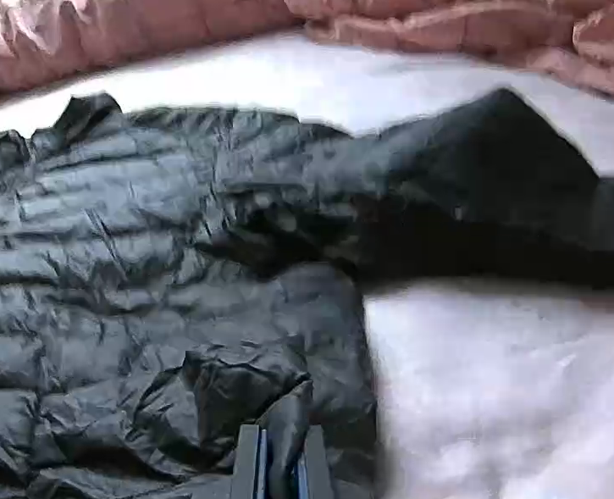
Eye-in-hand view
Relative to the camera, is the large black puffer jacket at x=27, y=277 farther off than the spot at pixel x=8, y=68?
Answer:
no
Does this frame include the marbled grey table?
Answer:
no
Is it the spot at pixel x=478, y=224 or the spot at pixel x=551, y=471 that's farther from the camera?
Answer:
the spot at pixel x=478, y=224
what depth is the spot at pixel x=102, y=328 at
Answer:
25.2 centimeters
